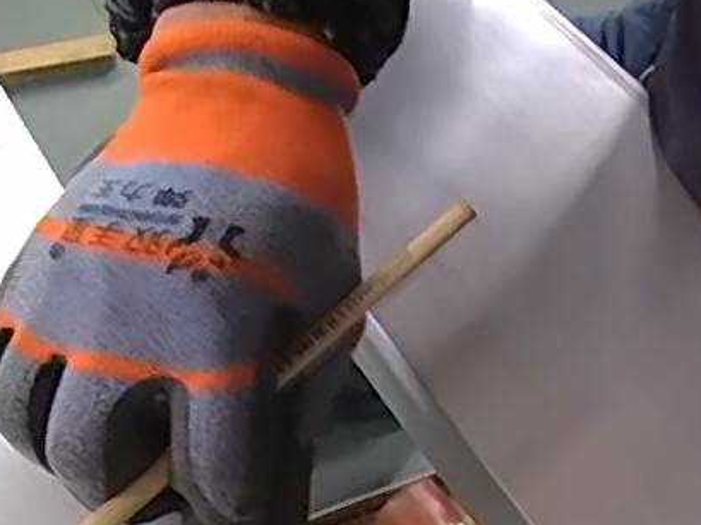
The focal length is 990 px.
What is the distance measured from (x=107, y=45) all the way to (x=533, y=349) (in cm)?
100.7

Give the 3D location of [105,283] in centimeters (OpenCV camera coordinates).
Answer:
(-6.2, 0.5, 25.2)

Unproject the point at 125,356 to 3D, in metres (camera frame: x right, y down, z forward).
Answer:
(-0.057, 0.024, 0.254)

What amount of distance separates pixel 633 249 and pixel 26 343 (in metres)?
0.212

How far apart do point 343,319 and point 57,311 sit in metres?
0.080

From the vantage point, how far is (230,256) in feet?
0.831

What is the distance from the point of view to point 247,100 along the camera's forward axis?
28.8cm

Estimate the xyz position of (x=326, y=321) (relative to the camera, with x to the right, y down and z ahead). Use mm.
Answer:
(-7, 17, 287)

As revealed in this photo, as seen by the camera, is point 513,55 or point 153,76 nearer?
point 153,76

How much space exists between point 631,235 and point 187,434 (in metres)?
0.191

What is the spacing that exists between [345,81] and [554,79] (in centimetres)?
23.0

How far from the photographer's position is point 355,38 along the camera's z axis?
31.6cm

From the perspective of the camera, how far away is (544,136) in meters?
0.516

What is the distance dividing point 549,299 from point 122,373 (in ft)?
0.552

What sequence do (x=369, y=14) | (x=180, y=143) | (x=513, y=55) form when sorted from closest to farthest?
1. (x=180, y=143)
2. (x=369, y=14)
3. (x=513, y=55)

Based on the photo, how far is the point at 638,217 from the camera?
14.49 inches

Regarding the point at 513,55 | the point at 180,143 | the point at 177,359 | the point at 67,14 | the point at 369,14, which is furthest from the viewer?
the point at 67,14

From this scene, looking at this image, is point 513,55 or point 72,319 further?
point 513,55

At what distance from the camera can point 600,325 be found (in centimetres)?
34.3

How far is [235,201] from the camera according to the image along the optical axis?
0.860 feet

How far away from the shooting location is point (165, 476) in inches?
10.51

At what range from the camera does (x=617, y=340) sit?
0.337 metres

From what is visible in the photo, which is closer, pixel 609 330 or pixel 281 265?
pixel 281 265
